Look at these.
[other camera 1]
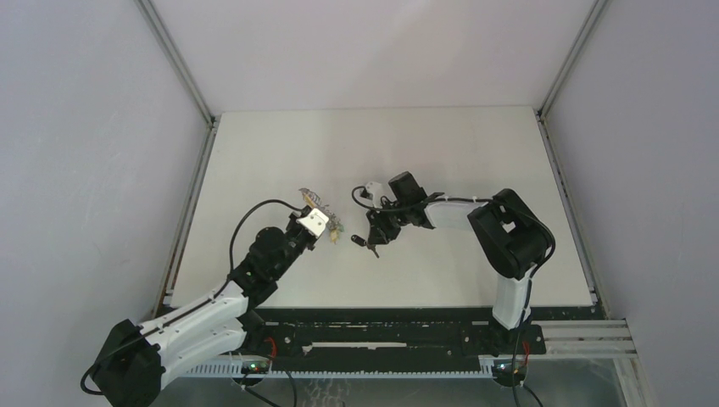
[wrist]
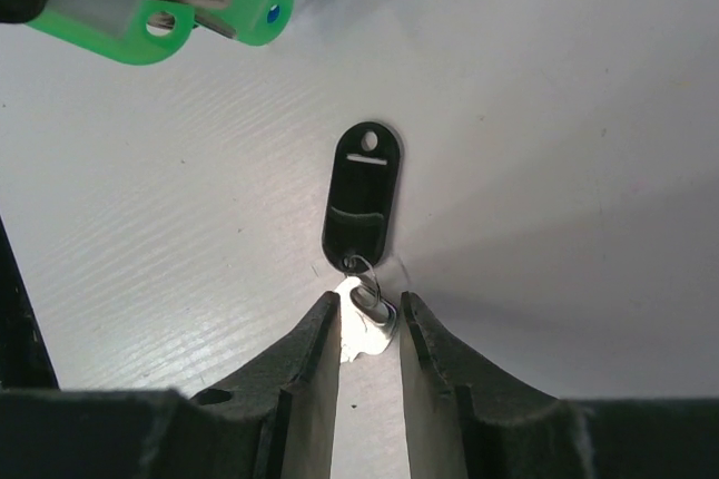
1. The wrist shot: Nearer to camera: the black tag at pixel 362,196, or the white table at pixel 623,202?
white table
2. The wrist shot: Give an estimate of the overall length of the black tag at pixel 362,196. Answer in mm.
50
